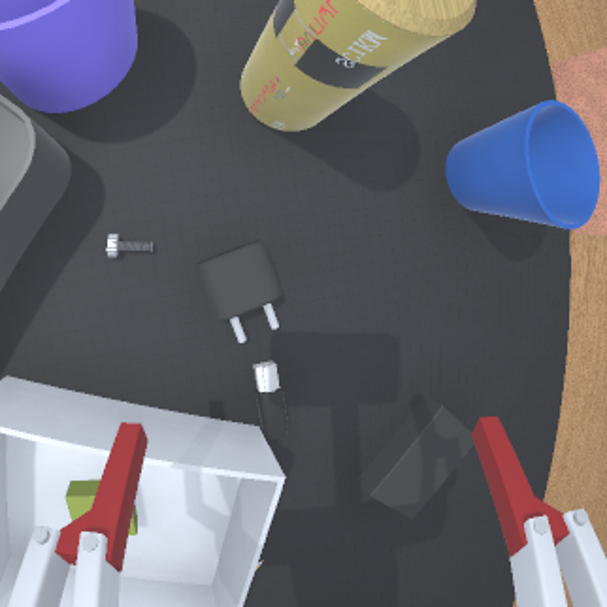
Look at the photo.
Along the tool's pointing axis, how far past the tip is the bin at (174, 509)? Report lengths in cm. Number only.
4

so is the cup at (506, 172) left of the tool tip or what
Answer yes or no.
no

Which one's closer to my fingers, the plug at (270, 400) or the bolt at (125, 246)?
plug

